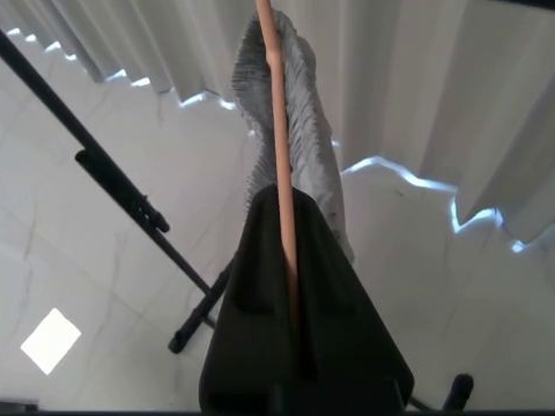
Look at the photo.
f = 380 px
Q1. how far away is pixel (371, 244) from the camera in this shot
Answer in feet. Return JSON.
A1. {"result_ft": 4.0}

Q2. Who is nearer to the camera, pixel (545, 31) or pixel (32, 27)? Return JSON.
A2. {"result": "pixel (545, 31)"}

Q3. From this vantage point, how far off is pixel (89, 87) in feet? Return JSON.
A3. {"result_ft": 5.9}

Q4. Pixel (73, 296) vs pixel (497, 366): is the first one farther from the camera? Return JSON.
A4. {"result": true}

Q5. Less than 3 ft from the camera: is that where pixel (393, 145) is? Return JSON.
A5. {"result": false}

